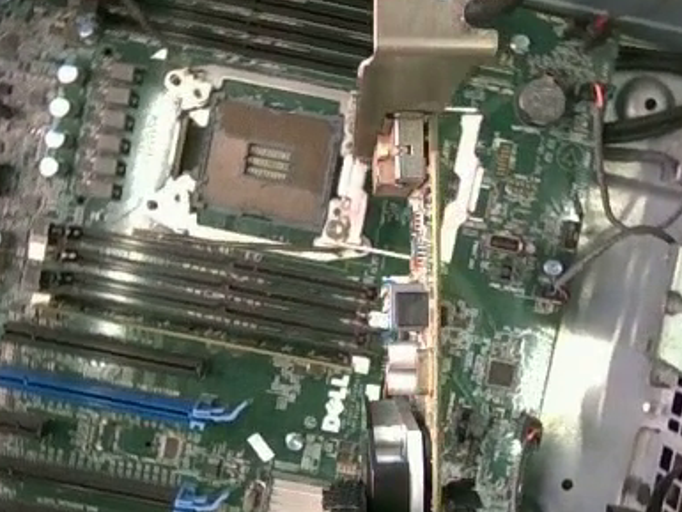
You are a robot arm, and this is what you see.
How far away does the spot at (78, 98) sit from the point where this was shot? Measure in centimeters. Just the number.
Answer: 31.7
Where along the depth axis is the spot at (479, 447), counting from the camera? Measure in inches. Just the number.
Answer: 12.4
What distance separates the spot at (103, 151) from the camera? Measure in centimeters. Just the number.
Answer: 31.3
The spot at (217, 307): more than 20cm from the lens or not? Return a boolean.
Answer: true
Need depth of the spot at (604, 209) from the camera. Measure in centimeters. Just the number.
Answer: 29.7
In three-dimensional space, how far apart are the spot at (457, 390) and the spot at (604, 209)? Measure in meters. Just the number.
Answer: 0.103
